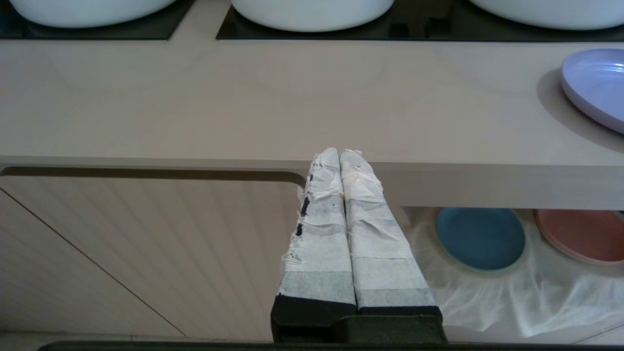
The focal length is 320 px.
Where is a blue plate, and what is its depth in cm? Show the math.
Pixel: (479, 232)
Opposite edges: (439, 239), (525, 241)
Apparent span = √((525 - 439)² + (241 - 239)²) = 86 px
Physical span ≈ 18.1 cm
Depth = focal length · physical span / apparent span = 320 · 18.1 / 86 = 67.3 cm
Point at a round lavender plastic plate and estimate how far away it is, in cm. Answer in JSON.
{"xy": [592, 69], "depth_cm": 44.3}
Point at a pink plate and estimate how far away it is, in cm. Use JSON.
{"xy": [583, 233], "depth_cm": 71.5}
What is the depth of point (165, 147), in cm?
35.6
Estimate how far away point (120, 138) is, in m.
0.37
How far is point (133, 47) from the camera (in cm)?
50.3
